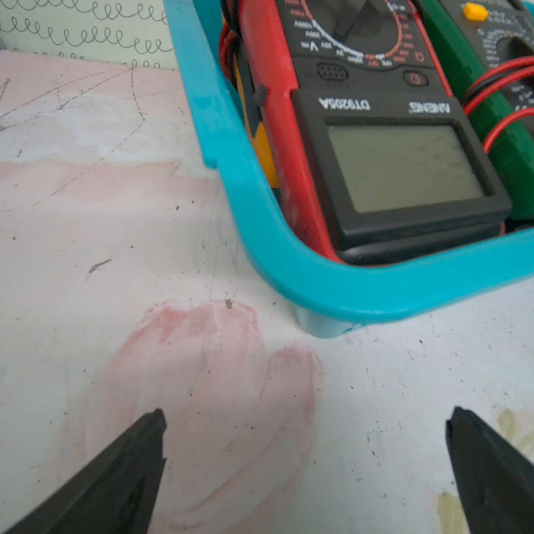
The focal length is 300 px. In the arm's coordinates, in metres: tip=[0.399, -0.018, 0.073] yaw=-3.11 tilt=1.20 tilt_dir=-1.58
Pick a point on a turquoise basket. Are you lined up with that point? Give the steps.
Turquoise basket: at (349, 286)
Where the gripper would land if lowered vertically: (295, 464)
Gap right in the image: about 0.005 m
Gap up in the image: about 0.017 m
Image right, in the arm's axes = (cos(yaw), sin(yaw)) = (cos(-3.11), sin(-3.11)) = (-1.000, -0.032)
Image up, in the arm's axes = (-sin(yaw), cos(yaw)) = (0.032, -1.000)
Move = gap right * image right + gap up * image up = 0.005 * (-1.000, -0.032) + 0.017 * (0.032, -1.000) = (-0.004, -0.017) m
New position = tip + move = (0.399, -0.018) + (-0.004, -0.017) = (0.395, -0.035) m
Distance to move = sqrt((-0.004)^2 + (-0.017)^2) = 0.017 m
Lined up (within 0.02 m)? 0.017 < 0.02, so yes
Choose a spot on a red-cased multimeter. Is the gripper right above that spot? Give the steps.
Red-cased multimeter: at (394, 161)
Where the gripper would land if lowered vertically: (295, 464)
Gap right in the image: about 0.026 m
Gap up in the image: about 0.070 m
Image right, in the arm's axes = (cos(yaw), sin(yaw)) = (cos(-3.11), sin(-3.11)) = (-1.000, -0.032)
Image up, in the arm's axes = (-sin(yaw), cos(yaw)) = (0.032, -1.000)
Move = gap right * image right + gap up * image up = 0.026 * (-1.000, -0.032) + 0.070 * (0.032, -1.000) = (-0.024, -0.071) m
New position = tip + move = (0.399, -0.018) + (-0.024, -0.071) = (0.375, -0.089) m
Distance to move = sqrt((-0.024)^2 + (-0.071)^2) = 0.075 m
Lined up (within 0.02 m)? 0.075 >= 0.02, so no
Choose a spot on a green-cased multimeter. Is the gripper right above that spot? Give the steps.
Green-cased multimeter: at (529, 183)
Where the gripper would land if lowered vertically: (295, 464)
Gap right in the image: about 0.086 m
Gap up in the image: about 0.077 m
Image right, in the arm's axes = (cos(yaw), sin(yaw)) = (cos(-3.11), sin(-3.11)) = (-1.000, -0.032)
Image up, in the arm's axes = (-sin(yaw), cos(yaw)) = (0.032, -1.000)
Move = gap right * image right + gap up * image up = 0.086 * (-1.000, -0.032) + 0.077 * (0.032, -1.000) = (-0.084, -0.080) m
New position = tip + move = (0.399, -0.018) + (-0.084, -0.080) = (0.315, -0.098) m
Distance to move = sqrt((-0.084)^2 + (-0.080)^2) = 0.116 m
Lined up (within 0.02 m)? 0.116 >= 0.02, so no
